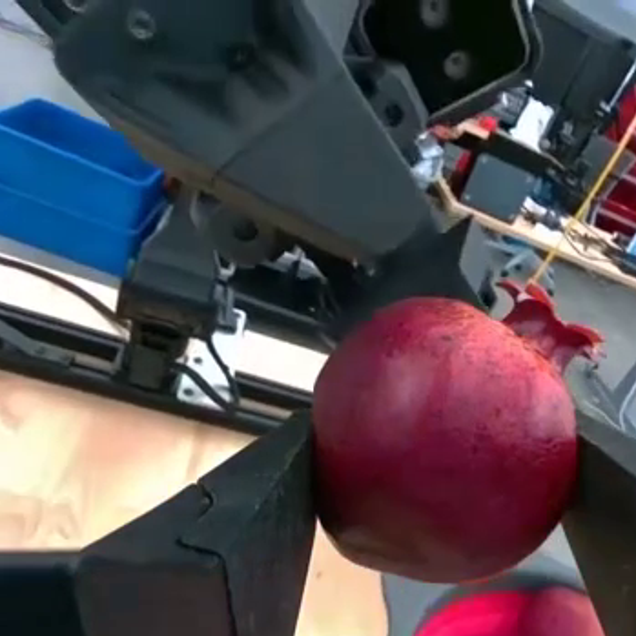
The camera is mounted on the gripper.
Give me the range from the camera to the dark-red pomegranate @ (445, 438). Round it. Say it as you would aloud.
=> eight centimetres
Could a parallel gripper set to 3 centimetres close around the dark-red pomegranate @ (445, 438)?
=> no
